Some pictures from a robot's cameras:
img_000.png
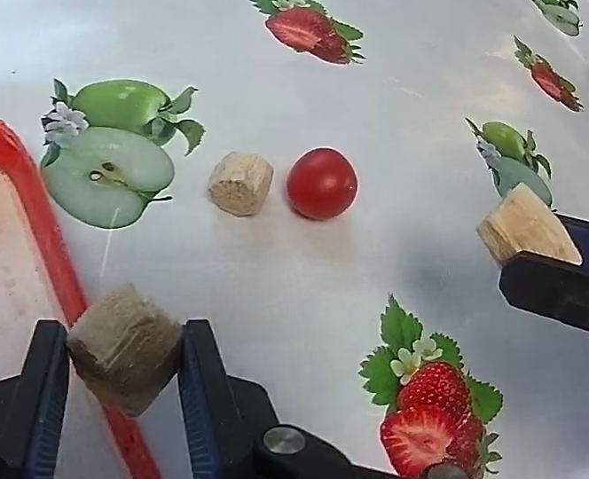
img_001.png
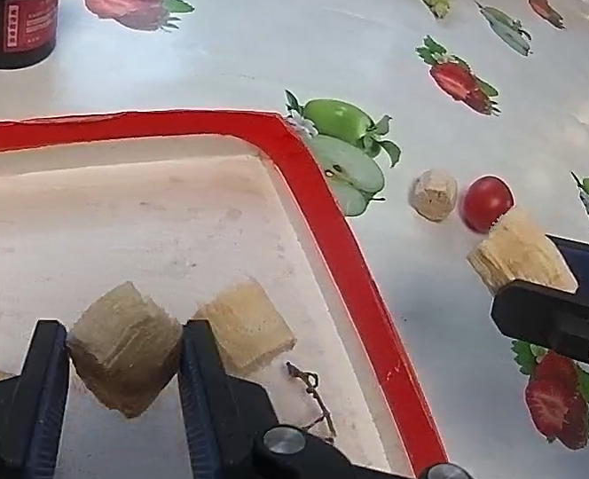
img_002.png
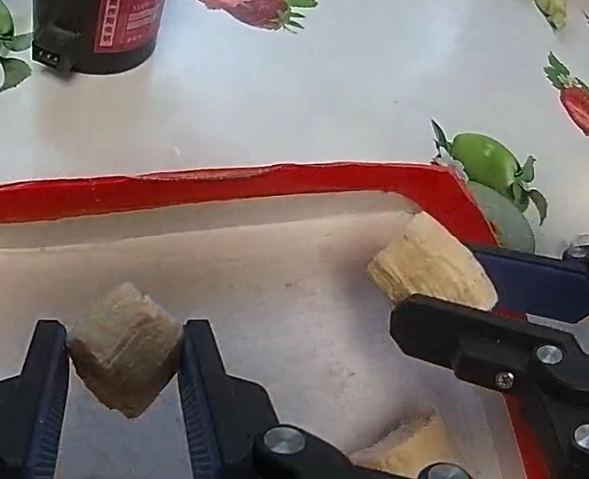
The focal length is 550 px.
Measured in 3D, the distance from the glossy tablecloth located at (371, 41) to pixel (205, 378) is 24.8 centimetres.
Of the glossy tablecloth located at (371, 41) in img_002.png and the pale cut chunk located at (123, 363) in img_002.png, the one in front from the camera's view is the pale cut chunk.
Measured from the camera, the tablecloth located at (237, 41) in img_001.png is 35.0 centimetres away.
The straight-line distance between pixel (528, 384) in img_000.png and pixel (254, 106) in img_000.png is 21.2 centimetres.
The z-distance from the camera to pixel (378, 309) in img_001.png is 23.3 centimetres.
